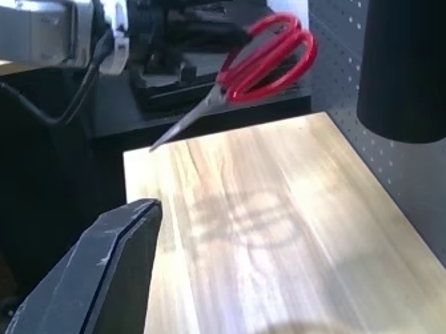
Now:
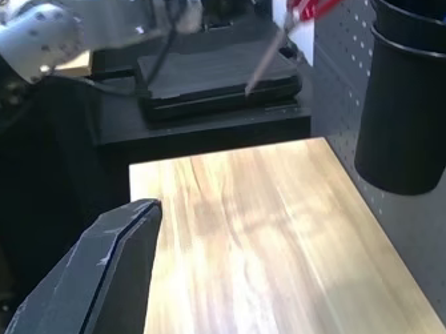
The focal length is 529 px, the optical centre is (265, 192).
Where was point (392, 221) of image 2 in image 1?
[402, 190]
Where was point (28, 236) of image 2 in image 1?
[28, 236]
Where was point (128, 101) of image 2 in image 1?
[123, 92]
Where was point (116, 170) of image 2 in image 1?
[111, 162]
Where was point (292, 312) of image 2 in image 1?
[301, 290]
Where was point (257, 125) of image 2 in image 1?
[256, 109]
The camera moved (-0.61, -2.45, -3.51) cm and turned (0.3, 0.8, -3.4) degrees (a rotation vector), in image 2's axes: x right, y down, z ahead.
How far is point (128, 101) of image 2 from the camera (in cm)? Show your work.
In image 1: (123, 92)
Lens distortion: small
Corrected for the turn = (123, 92) rotated by (-0.3, -0.8, 3.4) degrees = (121, 86)
Parallax in y = 86 - 101 = -15 px
Pixels from centre = 86 - 192 = -106 px
Depth = (focal length * move down - pixels from centre * move ahead) / parallax = (529 * (-2.45) - (-106) * (-3.51)) / (-15) = (-1296.05 - 372.06) / (-15) = -1668.11 / (-15) = 111.2 cm
